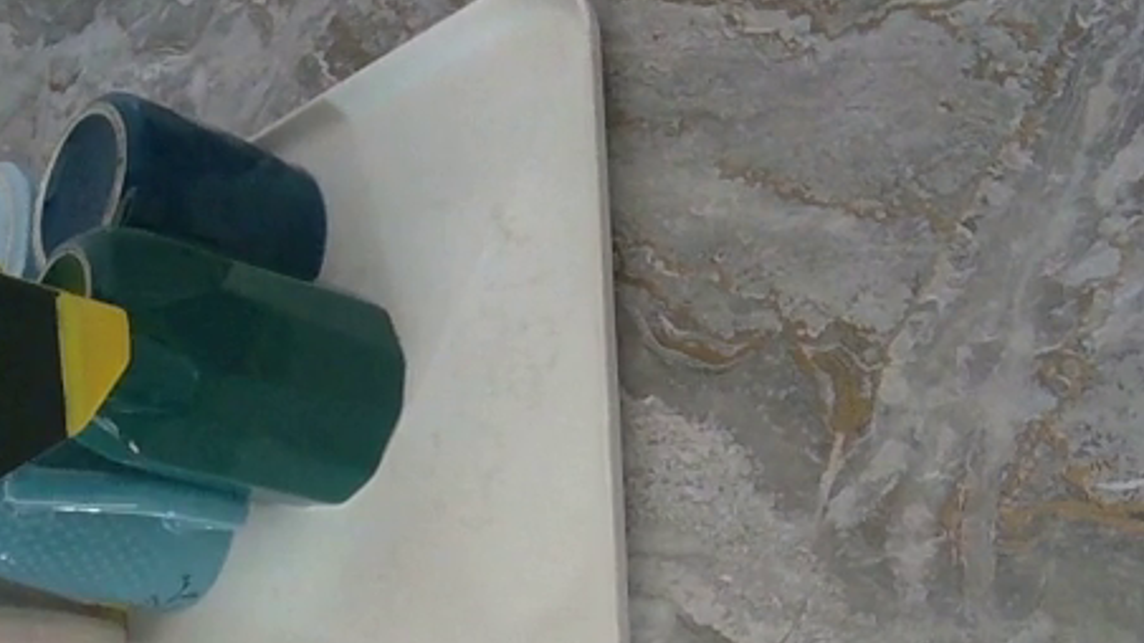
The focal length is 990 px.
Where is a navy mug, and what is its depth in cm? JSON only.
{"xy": [135, 168], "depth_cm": 35.0}
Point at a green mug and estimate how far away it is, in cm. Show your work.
Location: (259, 386)
Opposite edges: (183, 479), (244, 265)
Span in the image = sqrt((244 - 183)**2 + (479 - 265)**2) = 223 px
Real span ~ 7.4 cm
Distance from the camera = focal length * real span / span in the image = 990 * 7.4 / 223 = 32.9 cm
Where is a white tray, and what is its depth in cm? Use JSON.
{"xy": [423, 631], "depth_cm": 33.0}
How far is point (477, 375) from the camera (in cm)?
33.6
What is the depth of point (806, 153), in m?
0.27
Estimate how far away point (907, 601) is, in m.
0.23
